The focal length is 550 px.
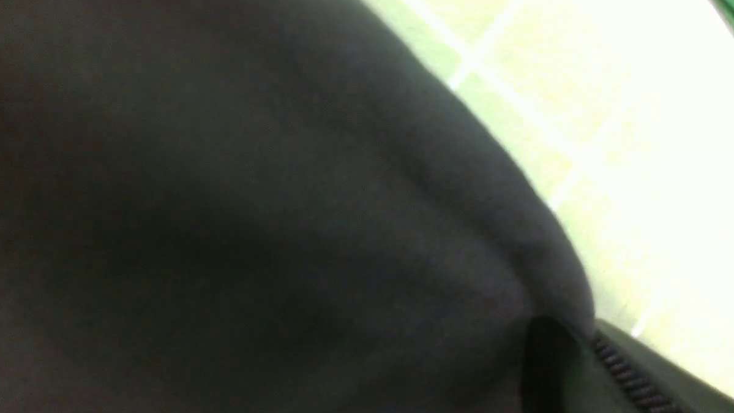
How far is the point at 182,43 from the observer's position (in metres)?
0.136

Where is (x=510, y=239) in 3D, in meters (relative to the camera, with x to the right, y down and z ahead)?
(0.040, 0.009, 0.154)

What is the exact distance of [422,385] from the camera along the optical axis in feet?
0.482

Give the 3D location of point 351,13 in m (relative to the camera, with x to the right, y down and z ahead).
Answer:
(-0.004, -0.051, 0.148)

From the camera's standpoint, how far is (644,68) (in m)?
0.174

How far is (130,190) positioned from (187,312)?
0.032m

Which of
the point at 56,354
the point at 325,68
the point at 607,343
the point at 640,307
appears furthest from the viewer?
the point at 640,307

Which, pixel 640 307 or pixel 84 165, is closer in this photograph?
pixel 84 165

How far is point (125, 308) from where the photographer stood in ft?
0.419

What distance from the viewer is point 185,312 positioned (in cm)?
13.3

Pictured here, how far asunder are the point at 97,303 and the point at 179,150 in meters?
0.040

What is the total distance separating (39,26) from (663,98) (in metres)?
0.174

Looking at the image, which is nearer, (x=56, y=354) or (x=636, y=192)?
(x=56, y=354)

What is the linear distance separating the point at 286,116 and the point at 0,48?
2.55 inches

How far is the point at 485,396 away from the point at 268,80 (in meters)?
0.100

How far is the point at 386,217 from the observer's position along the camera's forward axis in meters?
0.149

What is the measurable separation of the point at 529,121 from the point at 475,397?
8.0cm

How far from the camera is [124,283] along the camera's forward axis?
0.128m

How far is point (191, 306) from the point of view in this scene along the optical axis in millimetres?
134

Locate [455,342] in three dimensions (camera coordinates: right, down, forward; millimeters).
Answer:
(24, 37, 148)

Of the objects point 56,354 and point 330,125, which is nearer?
point 56,354

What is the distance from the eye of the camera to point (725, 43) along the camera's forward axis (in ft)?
0.595

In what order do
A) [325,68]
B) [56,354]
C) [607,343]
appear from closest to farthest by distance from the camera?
[607,343] < [56,354] < [325,68]
